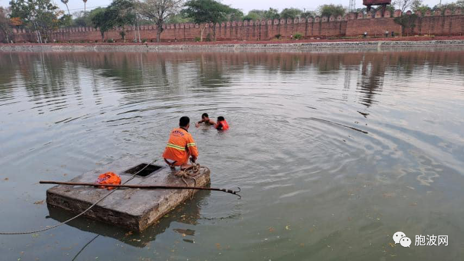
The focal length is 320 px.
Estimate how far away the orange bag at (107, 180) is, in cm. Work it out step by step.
Edges: (96, 181), (121, 181)
Physical size ≈ 40.9 cm
Size in pixels = 121 − 96 = 25 px
Distance from the camera = focal length × physical size ÷ size in pixels = 320 × 40.9 ÷ 25 = 523.5 cm
